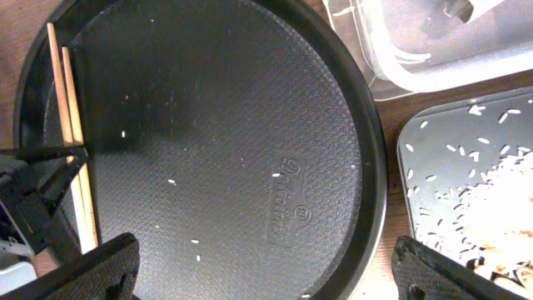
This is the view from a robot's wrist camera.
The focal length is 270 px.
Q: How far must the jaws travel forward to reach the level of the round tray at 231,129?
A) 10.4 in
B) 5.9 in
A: B
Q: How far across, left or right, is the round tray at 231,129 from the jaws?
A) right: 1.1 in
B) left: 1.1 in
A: B
